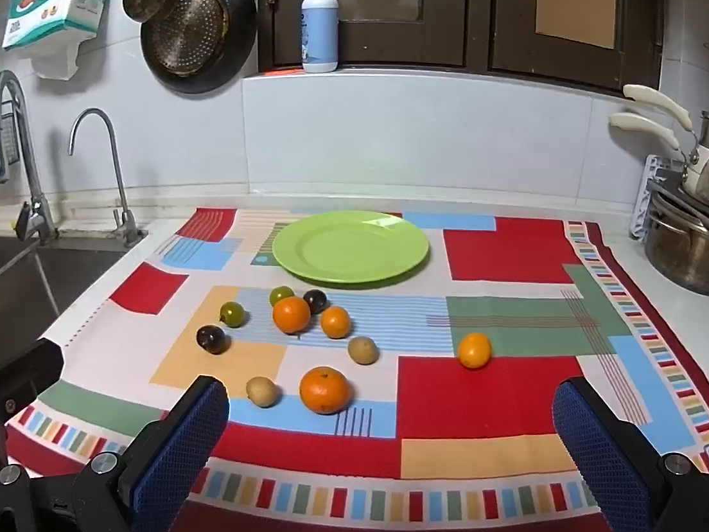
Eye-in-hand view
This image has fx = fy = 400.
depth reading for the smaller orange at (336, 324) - 387 mm
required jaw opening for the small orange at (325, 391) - 41 mm
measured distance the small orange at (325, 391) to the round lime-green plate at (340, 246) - 298 mm
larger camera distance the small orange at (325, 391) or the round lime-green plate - the round lime-green plate
